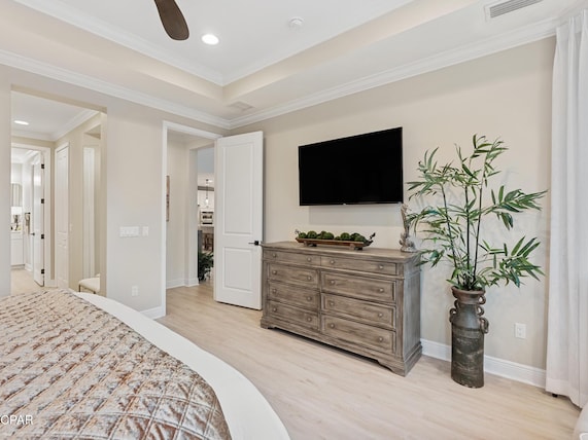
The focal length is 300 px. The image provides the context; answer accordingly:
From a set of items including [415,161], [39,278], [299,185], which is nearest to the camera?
[415,161]

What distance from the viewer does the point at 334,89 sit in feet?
10.9

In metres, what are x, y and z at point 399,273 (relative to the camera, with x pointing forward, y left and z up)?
(2.45, -0.85, -0.44)

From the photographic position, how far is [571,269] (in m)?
2.06

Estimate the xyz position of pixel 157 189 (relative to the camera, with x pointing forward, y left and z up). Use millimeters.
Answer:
(3627, 1662, 368)

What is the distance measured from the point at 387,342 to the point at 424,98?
2201 millimetres

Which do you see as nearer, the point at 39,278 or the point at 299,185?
the point at 299,185

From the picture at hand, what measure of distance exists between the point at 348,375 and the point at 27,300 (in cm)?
224

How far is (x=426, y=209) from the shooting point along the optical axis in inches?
106

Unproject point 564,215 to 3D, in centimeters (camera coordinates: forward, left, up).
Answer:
(211, -187, 3)

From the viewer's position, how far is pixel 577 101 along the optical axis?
6.75 ft

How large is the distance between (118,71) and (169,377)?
2.99m

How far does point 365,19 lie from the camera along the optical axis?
2498mm

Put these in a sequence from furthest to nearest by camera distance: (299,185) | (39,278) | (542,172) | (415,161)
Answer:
1. (39,278)
2. (299,185)
3. (415,161)
4. (542,172)

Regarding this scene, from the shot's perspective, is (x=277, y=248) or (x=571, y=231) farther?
(x=277, y=248)

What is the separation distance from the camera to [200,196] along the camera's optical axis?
497 inches

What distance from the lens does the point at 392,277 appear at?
2475mm

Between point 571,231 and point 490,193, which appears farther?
point 490,193

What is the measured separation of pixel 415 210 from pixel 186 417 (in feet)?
8.47

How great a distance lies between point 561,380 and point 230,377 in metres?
2.37

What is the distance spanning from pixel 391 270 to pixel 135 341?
6.30 ft

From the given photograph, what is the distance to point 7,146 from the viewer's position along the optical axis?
2.58 meters

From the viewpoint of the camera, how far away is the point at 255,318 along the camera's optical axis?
370 cm
